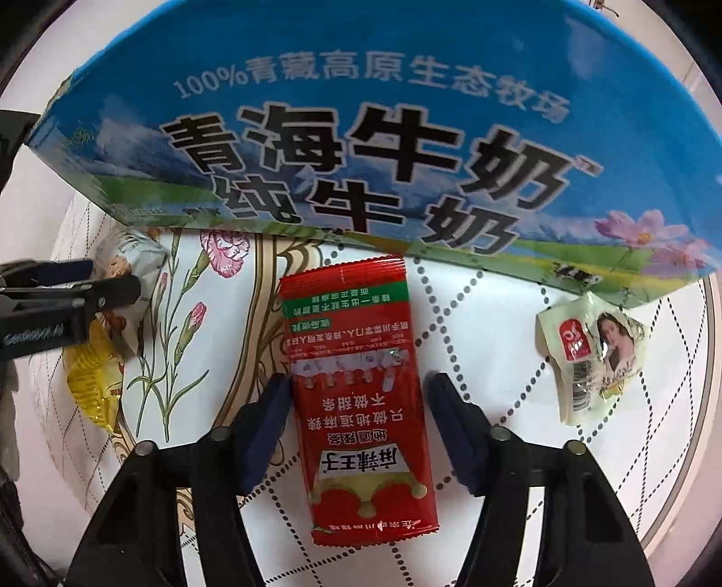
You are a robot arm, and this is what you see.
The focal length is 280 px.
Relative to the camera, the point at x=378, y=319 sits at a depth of 0.110 meters.
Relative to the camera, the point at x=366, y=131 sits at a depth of 0.059 meters.
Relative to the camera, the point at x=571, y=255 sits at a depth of 0.088 meters.
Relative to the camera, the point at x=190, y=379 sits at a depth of 0.143 meters.
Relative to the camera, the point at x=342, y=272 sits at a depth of 0.116 meters.
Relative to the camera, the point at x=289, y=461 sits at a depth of 0.127 meters.
